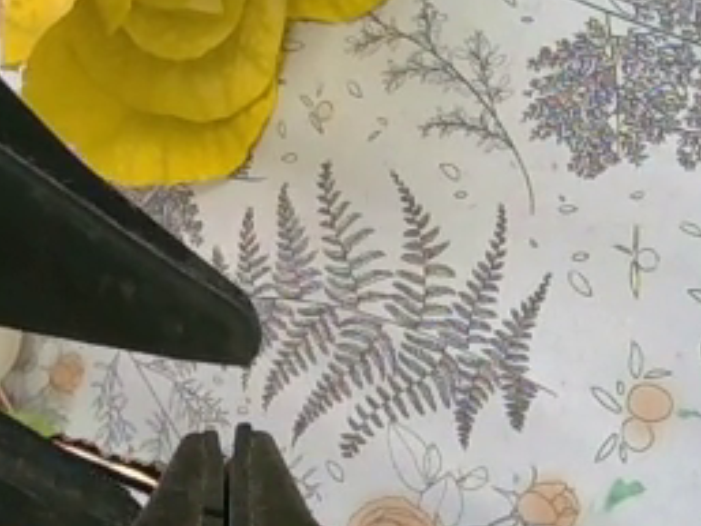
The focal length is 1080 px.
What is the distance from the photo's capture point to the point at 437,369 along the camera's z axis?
35.4cm

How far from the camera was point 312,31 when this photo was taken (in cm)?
40.2

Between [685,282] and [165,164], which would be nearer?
[685,282]

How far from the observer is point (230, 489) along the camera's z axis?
0.117 meters

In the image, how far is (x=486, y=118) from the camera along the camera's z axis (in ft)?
1.175

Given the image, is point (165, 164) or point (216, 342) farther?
point (165, 164)

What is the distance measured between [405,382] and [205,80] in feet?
0.448

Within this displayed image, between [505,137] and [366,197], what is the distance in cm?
5.4

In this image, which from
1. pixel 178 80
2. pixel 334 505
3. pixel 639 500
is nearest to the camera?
pixel 639 500

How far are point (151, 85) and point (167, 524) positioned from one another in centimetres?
31.3

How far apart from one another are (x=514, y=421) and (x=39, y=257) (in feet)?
0.638

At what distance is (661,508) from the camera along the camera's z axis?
12.18 inches

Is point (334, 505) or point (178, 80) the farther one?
point (178, 80)

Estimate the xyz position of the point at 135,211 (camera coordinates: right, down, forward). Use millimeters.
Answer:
(-36, -8, 175)

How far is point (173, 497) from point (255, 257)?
293 millimetres

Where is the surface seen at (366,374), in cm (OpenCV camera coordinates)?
(0.5, 3.8, 36.8)

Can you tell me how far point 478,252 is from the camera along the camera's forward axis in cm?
35.2

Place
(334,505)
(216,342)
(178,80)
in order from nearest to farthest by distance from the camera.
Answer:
(216,342) < (334,505) < (178,80)

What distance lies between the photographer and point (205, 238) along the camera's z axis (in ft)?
1.369

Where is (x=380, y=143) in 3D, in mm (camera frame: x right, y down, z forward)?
(10, -41, 379)

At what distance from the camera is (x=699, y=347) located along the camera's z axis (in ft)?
1.020

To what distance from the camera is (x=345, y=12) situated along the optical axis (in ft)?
1.286

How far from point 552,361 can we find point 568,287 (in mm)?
23
